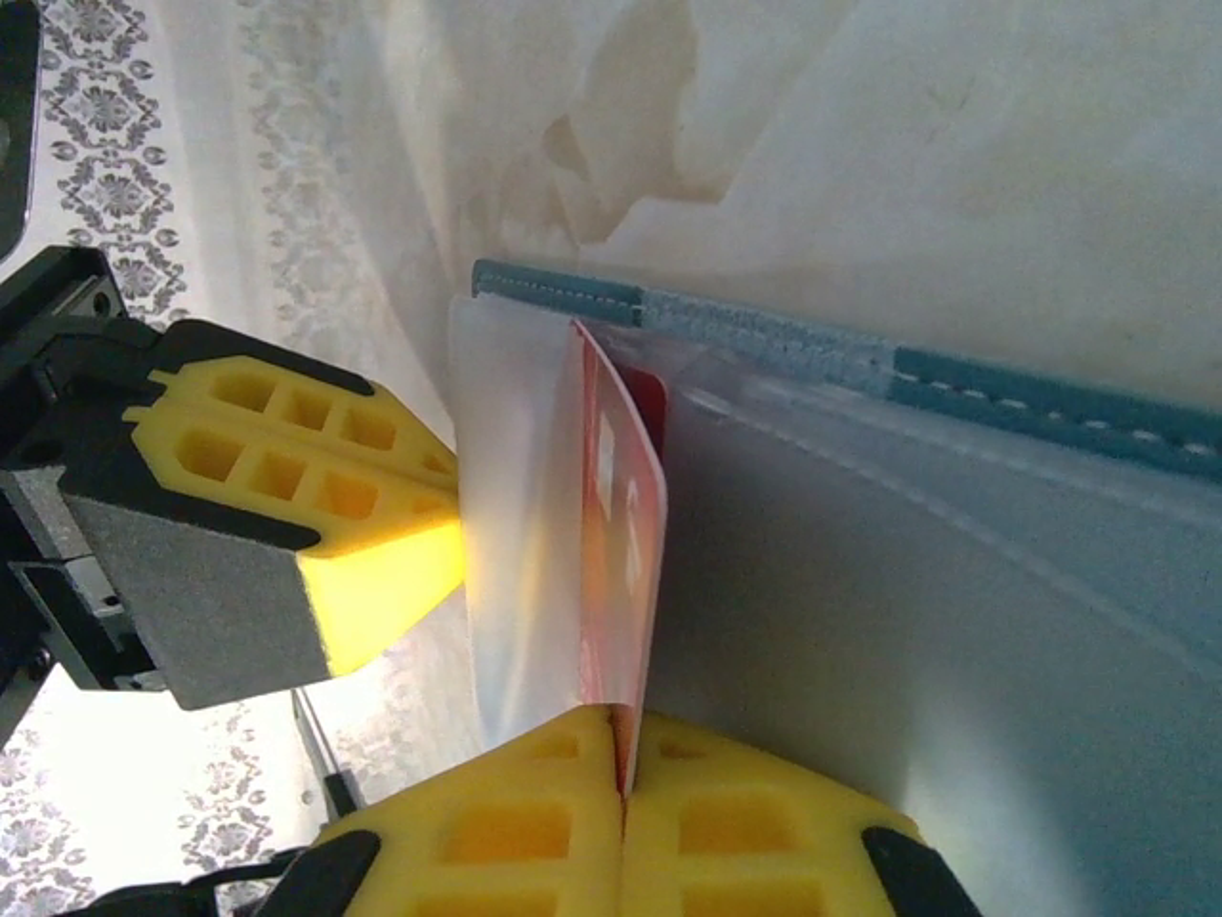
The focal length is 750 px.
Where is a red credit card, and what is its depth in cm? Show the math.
Pixel: (621, 469)
Edge pixels: (618, 374), (627, 794)
Span in pixels = sqrt((627 - 618)**2 + (794 - 374)**2) = 420 px
Actual span ~ 4.3 cm
Distance from the camera = focal length * actual span / span in pixels = 750 * 4.3 / 420 = 7.7 cm
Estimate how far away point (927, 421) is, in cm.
6.5
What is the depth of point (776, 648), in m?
0.084
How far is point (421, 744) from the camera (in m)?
0.259
